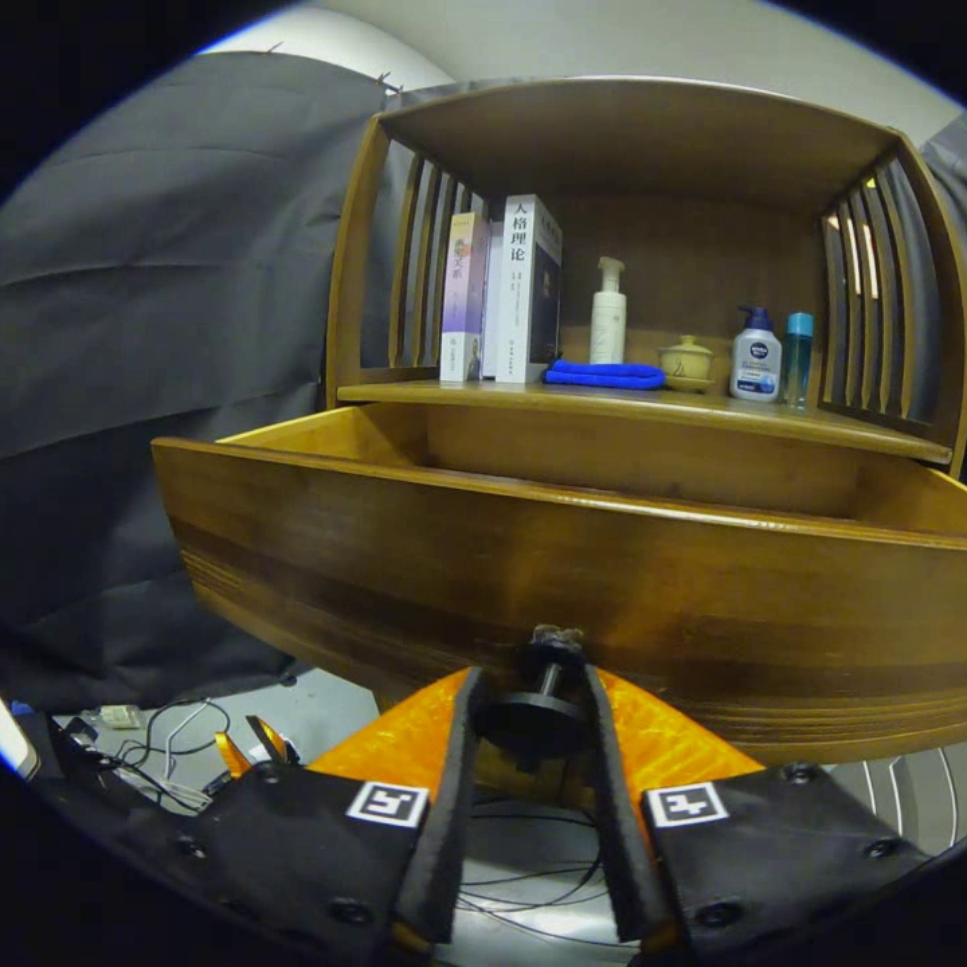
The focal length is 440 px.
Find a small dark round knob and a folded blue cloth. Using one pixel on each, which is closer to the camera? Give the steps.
Small dark round knob: at (536, 709), depth ≈ 11.3 cm
Folded blue cloth: at (603, 375), depth ≈ 46.6 cm
Depths: 11.3 < 46.6
Answer: small dark round knob
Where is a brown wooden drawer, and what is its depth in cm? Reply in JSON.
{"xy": [613, 591], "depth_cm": 13.1}
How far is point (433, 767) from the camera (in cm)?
8.0
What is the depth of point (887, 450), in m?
0.250
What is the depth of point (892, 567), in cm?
10.1
